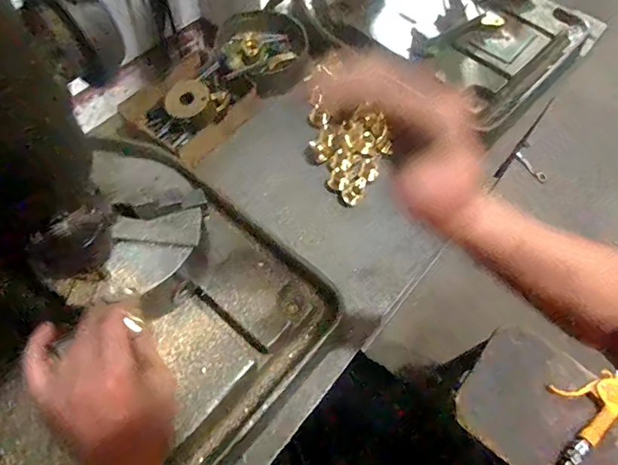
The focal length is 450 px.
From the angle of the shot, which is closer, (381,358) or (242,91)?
(242,91)

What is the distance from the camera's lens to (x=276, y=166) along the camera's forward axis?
27.70 inches

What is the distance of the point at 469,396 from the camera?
2.484 ft

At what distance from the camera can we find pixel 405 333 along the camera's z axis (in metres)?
1.246

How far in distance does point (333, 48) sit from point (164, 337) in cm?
53.0

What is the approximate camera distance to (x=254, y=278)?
0.498 m

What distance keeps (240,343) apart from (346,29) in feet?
1.745

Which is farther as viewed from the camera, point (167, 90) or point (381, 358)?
point (381, 358)

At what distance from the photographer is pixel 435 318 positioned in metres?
1.216

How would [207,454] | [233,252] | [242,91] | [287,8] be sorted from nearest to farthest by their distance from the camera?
[207,454]
[233,252]
[242,91]
[287,8]

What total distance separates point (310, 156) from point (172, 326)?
0.330 meters

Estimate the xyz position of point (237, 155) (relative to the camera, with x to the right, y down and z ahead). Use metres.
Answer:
(-0.111, -0.119, 0.688)

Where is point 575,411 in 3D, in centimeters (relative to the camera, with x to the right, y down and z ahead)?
(43.7, 29.3, 73.6)

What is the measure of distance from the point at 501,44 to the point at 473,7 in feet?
0.240

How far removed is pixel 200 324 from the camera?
1.523 ft

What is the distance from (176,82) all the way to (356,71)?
28.2 cm

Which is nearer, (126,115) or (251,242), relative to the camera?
(251,242)

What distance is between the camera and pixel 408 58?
2.299 ft

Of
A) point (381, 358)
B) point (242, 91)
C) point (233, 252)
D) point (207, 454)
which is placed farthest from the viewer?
point (381, 358)

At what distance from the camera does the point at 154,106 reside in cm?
64.1

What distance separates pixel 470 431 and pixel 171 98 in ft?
2.292

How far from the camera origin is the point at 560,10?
796 mm

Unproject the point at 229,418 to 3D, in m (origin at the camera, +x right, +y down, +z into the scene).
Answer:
(-0.080, 0.188, 0.453)
